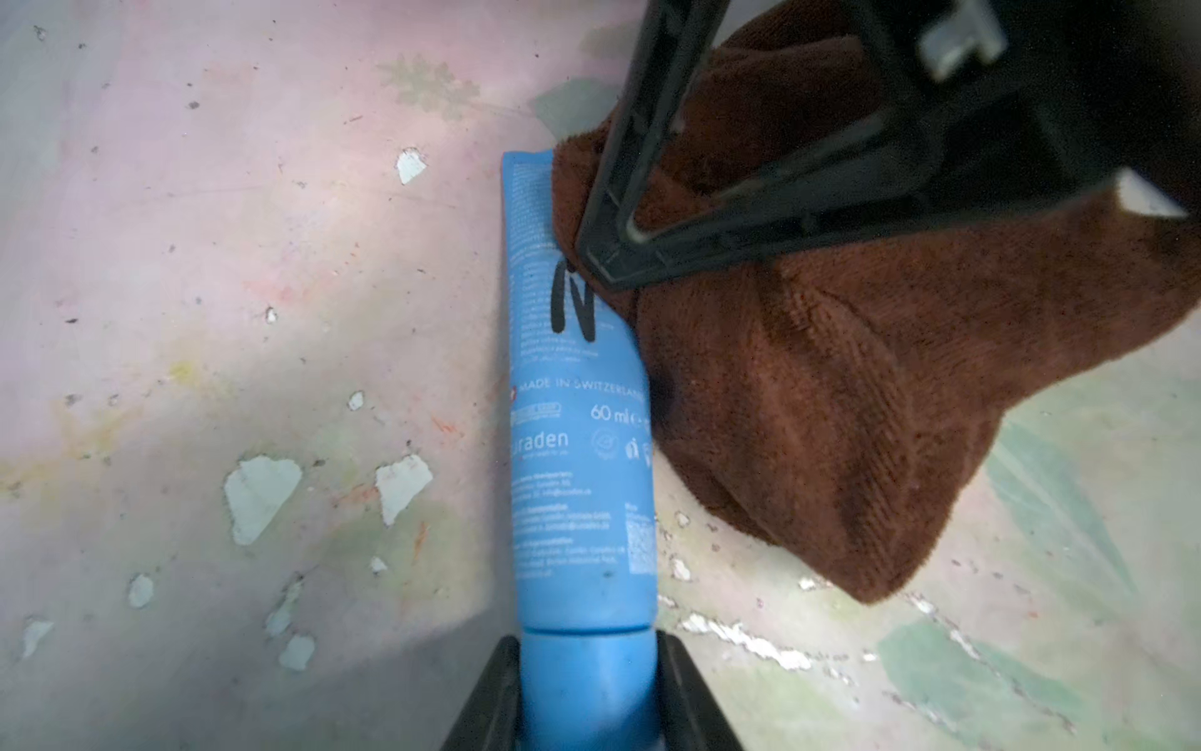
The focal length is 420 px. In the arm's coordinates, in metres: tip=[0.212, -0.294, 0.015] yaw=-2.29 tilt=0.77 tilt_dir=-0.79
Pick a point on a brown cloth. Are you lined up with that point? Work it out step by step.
Brown cloth: at (846, 403)
Going straight down, the gripper lands at: (588, 638)
Offset right in the picture ≈ 0.047 m
Offset up in the picture ≈ 0.042 m
Picture right, in the arm's axes = (cos(yaw), sin(yaw)) = (cos(-2.29), sin(-2.29)) = (-0.659, -0.752)
Picture up, in the arm's axes = (-sin(yaw), cos(yaw)) = (0.752, -0.659)
Move = offset right × picture right + offset up × picture up = 0.047 × (-0.659, -0.752) + 0.042 × (0.752, -0.659) = (0.001, -0.063) m
New position = tip + move = (0.212, -0.294) + (0.001, -0.063) = (0.213, -0.357) m
Length of the move = √(0.001² + (-0.063)²) = 0.063 m
Lined up (within 0.02 m)? 0.063 ≥ 0.02, so no
